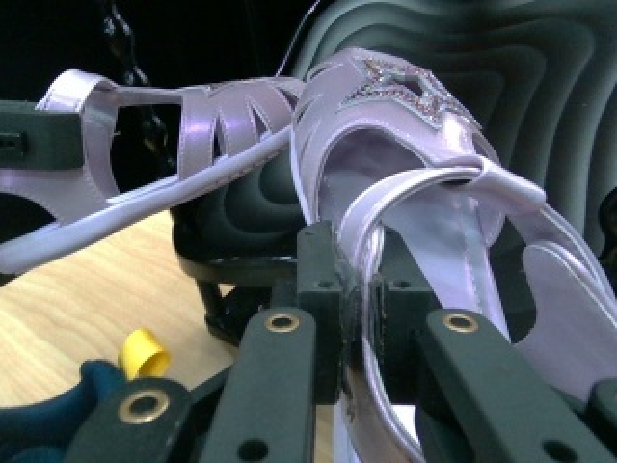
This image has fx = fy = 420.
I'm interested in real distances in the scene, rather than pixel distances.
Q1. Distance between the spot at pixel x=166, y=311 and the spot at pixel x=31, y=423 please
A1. I get 16.9 centimetres.

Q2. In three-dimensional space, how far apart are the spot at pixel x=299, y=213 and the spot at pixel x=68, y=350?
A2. The distance is about 24.9 centimetres.

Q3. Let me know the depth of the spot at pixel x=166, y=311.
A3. About 38.0 centimetres from the camera.

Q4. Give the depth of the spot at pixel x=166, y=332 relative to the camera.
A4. The depth is 35.8 centimetres.

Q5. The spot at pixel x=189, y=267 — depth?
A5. I'd say 26.8 centimetres.

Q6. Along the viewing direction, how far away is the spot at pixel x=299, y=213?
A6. Depth: 26.6 centimetres.

